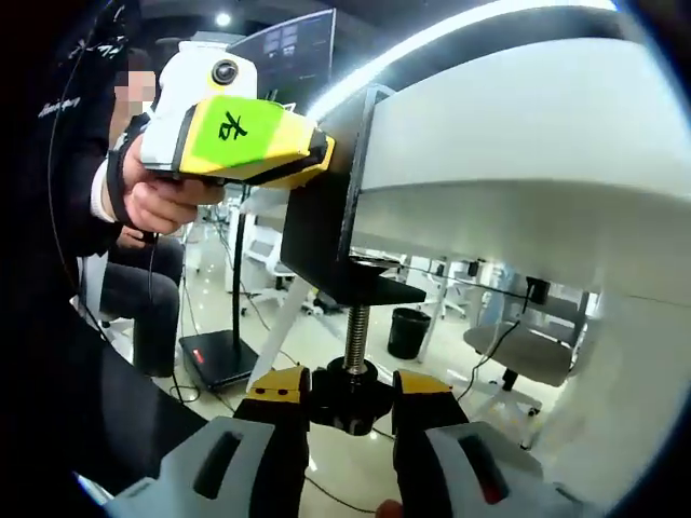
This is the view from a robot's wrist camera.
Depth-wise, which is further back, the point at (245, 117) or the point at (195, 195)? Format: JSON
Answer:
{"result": "point at (195, 195)"}
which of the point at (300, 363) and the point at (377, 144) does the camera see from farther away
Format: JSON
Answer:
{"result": "point at (300, 363)"}
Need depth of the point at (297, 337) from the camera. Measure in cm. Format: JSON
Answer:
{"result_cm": 139.9}
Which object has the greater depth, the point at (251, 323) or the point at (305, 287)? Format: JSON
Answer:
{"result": "point at (251, 323)"}
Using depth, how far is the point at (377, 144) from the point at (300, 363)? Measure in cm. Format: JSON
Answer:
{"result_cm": 125.1}
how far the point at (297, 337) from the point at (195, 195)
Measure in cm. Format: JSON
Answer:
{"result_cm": 142.8}
